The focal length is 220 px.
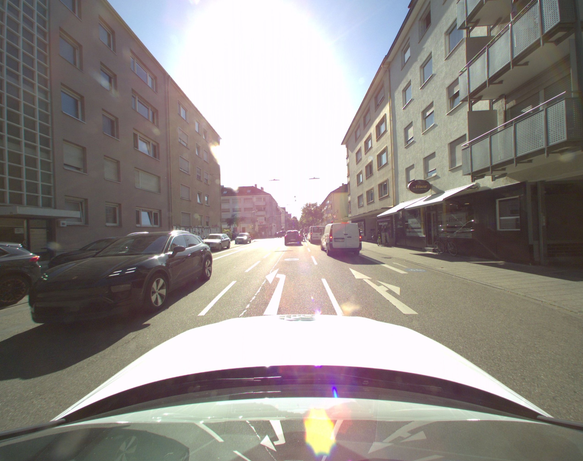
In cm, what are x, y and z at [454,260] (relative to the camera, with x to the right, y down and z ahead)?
(682, 125, 929)

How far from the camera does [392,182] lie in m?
18.0

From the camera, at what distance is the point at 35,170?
993 cm

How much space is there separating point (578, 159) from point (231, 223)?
56.0 meters

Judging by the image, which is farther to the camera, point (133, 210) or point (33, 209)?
point (133, 210)

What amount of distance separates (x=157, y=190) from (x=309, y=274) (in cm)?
1687

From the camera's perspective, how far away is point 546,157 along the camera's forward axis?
633 cm

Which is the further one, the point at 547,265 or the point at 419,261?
the point at 419,261

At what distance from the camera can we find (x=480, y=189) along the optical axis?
30.6 feet

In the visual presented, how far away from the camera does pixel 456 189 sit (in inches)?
403

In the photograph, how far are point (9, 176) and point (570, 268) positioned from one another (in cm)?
1993

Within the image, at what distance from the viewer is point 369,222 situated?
82.6ft

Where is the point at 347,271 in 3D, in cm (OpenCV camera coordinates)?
(201, 144, 797)

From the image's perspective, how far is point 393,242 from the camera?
18.2 meters

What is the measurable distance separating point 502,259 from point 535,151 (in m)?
4.31

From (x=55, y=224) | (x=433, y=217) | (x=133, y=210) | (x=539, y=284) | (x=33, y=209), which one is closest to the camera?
(x=539, y=284)

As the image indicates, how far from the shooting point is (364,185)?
83.1 feet

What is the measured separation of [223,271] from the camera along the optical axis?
8646mm

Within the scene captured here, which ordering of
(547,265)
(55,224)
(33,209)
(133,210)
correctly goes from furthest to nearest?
(133,210), (55,224), (33,209), (547,265)

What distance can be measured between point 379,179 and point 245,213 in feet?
165

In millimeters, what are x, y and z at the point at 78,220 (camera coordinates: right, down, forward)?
(-11420, -508, 12029)

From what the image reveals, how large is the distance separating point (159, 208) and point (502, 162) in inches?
826

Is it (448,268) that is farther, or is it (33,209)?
(33,209)
